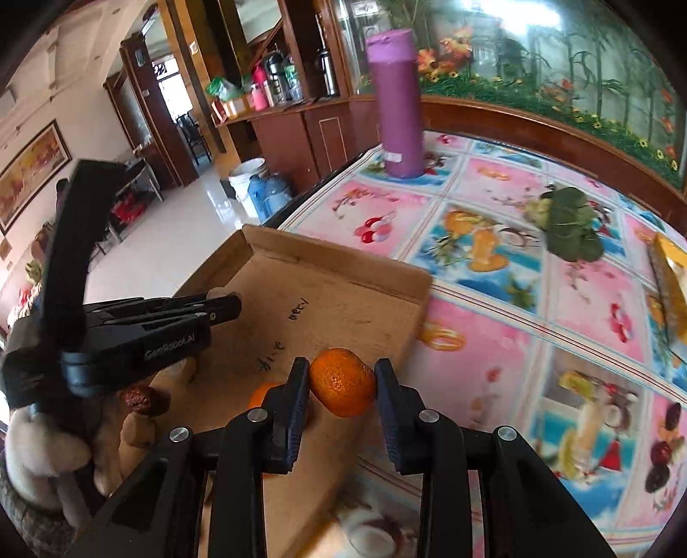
depth check: the mandarin located at (341, 382) vs the red date located at (144, 399), which is farther
Farther: the red date

How far off is the surface at (273, 518) from whoever took this picture? Answer in millimetres.
That's 120 millimetres.

How far back from the surface at (328, 183) is the surface at (366, 88) along the optical axis? Answer in millimetres.
by 657 millimetres

Work out how far the red date located at (144, 399) is from the surface at (328, 183). Answer in millimetres.
I'd say 344 millimetres.

